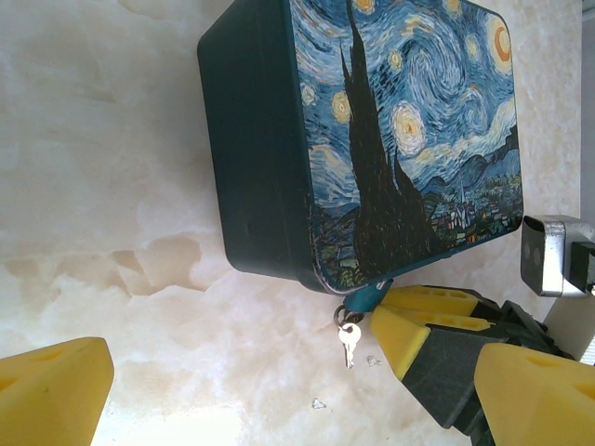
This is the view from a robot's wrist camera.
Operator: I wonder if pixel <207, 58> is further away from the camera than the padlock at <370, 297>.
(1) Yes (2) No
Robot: 2
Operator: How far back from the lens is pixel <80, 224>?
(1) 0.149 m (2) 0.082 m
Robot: 1
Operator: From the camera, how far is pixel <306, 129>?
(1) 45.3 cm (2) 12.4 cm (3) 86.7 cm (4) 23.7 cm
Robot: 2
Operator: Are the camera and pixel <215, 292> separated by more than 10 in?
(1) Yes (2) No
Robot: 2
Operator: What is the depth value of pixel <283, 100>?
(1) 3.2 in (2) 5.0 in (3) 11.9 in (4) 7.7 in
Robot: 2
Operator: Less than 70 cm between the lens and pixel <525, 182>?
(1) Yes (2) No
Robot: 1
